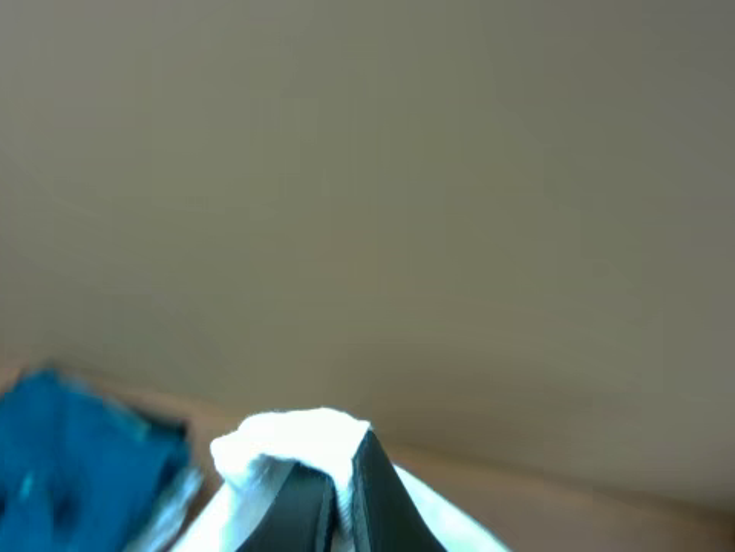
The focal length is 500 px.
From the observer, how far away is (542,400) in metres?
0.655

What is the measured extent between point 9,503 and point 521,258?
542 mm

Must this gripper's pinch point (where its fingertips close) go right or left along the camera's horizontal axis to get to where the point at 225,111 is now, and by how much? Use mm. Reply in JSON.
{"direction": "left", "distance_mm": 122}

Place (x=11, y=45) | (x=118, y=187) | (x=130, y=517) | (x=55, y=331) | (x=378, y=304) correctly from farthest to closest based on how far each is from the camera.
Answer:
1. (x=55, y=331)
2. (x=378, y=304)
3. (x=118, y=187)
4. (x=130, y=517)
5. (x=11, y=45)

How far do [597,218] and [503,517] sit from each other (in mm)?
447

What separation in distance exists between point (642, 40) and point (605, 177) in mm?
117

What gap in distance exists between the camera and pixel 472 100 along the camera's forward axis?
16.69 inches

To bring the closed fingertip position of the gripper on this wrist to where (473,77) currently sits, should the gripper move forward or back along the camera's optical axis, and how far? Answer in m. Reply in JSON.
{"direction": "forward", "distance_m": 0.317}

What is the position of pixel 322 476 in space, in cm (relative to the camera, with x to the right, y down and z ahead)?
(-0.7, 3.0, 7.3)

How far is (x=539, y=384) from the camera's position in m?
0.637

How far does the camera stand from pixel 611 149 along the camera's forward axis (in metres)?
0.446

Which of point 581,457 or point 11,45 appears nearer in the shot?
point 11,45

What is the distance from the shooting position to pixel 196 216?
1.666ft

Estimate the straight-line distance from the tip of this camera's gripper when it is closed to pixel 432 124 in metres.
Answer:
0.386

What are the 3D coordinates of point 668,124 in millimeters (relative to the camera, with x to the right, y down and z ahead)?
(256, -129, 430)

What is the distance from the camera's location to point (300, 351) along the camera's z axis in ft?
2.036

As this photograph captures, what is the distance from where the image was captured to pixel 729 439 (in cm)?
68.7

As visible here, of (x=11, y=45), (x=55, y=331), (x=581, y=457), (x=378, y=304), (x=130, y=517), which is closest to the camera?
(x=11, y=45)

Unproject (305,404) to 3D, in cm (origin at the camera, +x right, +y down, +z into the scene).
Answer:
(-8.7, 17.7, 68.5)

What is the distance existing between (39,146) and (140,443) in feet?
1.052

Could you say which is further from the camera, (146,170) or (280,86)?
(146,170)

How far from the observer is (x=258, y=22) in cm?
39.2

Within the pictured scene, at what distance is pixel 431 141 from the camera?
44.8 centimetres

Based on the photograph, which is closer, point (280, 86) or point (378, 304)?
point (280, 86)

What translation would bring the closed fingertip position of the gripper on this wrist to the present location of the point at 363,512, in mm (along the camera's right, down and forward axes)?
(4, -3, -31)

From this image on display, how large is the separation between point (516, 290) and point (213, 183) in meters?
0.337

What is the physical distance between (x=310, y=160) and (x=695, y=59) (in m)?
0.325
